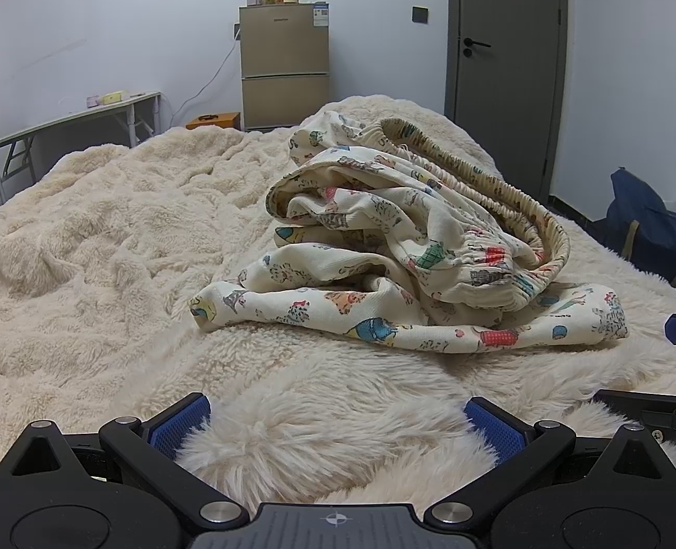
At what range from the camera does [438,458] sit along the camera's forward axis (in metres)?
0.11

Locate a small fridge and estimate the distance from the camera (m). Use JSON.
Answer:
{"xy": [285, 69], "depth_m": 1.515}

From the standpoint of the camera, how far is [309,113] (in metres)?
1.63

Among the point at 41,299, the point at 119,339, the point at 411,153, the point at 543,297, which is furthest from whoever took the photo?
the point at 41,299

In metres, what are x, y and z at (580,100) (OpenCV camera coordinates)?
(1.430, -1.075, 1.840)

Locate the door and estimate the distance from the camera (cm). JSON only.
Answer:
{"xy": [505, 43], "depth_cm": 181.6}

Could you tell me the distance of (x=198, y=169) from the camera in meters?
0.98

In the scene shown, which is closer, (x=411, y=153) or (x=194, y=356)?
(x=194, y=356)

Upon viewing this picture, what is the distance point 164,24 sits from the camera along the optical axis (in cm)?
162.1

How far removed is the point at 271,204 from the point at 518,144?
2.37 m

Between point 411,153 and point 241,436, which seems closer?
point 241,436

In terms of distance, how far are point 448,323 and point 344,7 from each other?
210.1cm

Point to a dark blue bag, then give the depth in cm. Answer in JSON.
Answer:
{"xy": [661, 230], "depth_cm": 99.0}

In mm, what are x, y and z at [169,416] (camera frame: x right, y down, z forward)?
(-52, 43, 107)

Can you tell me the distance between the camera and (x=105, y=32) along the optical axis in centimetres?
157.0

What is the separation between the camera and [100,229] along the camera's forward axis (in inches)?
22.85

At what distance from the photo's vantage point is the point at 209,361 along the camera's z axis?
165mm

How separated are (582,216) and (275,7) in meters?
2.00

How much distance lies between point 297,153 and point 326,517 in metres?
0.30

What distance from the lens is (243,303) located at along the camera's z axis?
18.6cm
